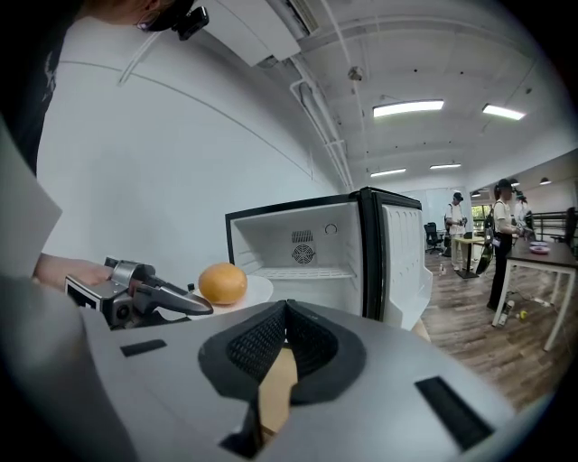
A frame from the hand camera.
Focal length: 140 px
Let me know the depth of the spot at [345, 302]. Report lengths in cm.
Approximately 46.2 centimetres
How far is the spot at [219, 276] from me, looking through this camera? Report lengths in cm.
Approximately 18.7 centimetres
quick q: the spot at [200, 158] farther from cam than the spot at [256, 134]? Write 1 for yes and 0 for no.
0
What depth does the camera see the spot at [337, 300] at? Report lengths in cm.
Approximately 47.2 centimetres
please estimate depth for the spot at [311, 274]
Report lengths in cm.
Approximately 40.2 centimetres
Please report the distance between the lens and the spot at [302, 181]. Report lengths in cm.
Approximately 189.4 centimetres
